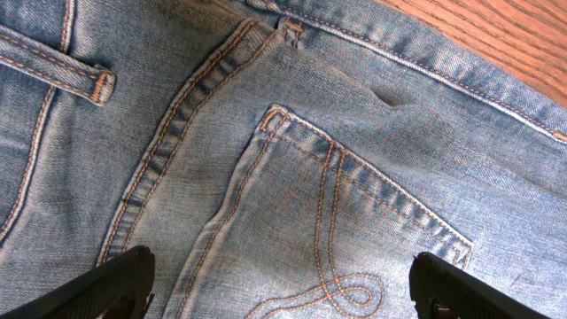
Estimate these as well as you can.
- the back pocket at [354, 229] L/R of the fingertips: right
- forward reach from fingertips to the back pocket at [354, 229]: 0.035 m
